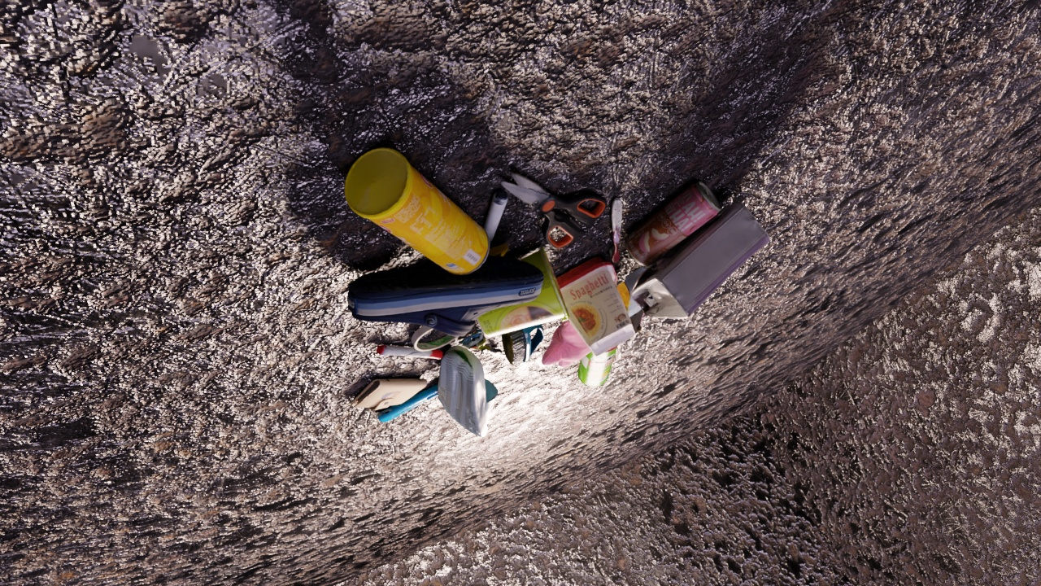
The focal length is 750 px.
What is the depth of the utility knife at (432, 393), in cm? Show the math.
Edges: (377, 413), (497, 389)
Physical size across the line of sight ≈ 22.6 cm
Size in pixels = sqrt((497 - 377)^2 + (413 - 389)^2) = 122 px
Depth = focal length * physical size / size in pixels = 750 * 22.6 / 122 = 138.9 cm
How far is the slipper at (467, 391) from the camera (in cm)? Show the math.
Edges: (458, 345), (477, 436)
Physical size across the line of sight ≈ 16.4 cm
Size in pixels = sqrt((477 - 458)^2 + (436 - 345)^2) = 93 px
Depth = focal length * physical size / size in pixels = 750 * 16.4 / 93 = 132.3 cm
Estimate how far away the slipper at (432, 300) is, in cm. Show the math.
Edges: (348, 304), (540, 292)
Physical size across the line of sight ≈ 24.0 cm
Size in pixels = sqrt((540 - 348)^2 + (304 - 292)^2) = 192 px
Depth = focal length * physical size / size in pixels = 750 * 24.0 / 192 = 93.8 cm
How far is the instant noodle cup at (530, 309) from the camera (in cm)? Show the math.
Edges: (477, 323), (561, 298)
Physical size across the line of sight ≈ 12.4 cm
Size in pixels = sqrt((561 - 477)^2 + (323 - 298)^2) = 88 px
Depth = focal length * physical size / size in pixels = 750 * 12.4 / 88 = 105.7 cm
